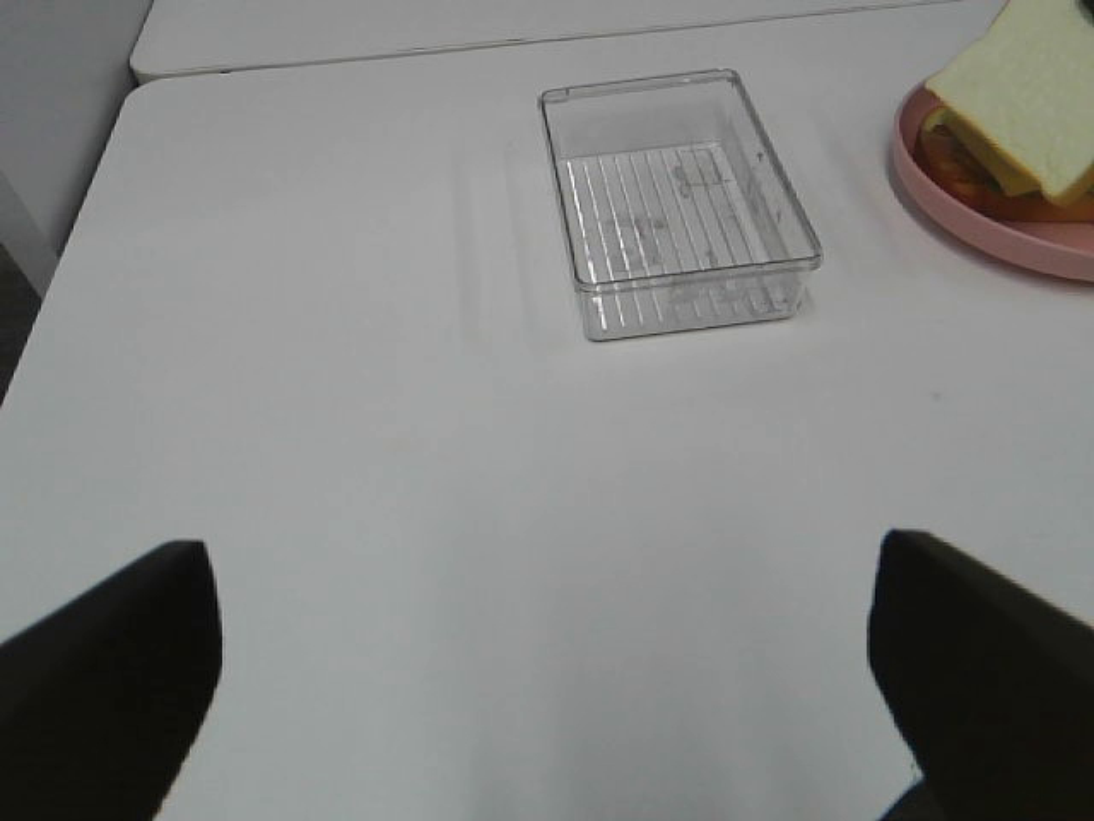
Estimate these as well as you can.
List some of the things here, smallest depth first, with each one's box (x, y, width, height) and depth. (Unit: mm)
1. pink plate: [892, 86, 202, 195]; 471 mm
2. bread slice: [926, 0, 168, 205]; 501 mm
3. clear plastic basket: [540, 70, 282, 270]; 552 mm

